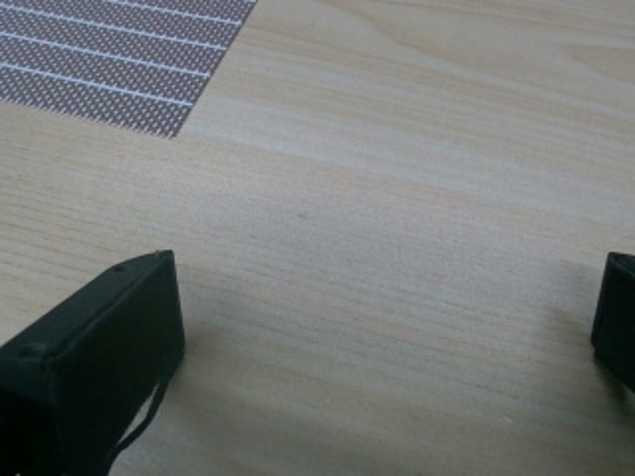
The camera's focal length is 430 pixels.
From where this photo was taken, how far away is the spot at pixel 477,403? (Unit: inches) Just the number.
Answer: 3.6
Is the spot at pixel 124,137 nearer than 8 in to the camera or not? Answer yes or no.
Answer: Yes
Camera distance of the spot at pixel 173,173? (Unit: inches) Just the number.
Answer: 4.8
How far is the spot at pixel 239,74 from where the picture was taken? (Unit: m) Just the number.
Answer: 0.138
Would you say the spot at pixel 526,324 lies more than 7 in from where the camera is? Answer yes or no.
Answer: No
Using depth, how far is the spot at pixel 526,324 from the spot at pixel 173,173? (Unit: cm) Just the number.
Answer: 9.9
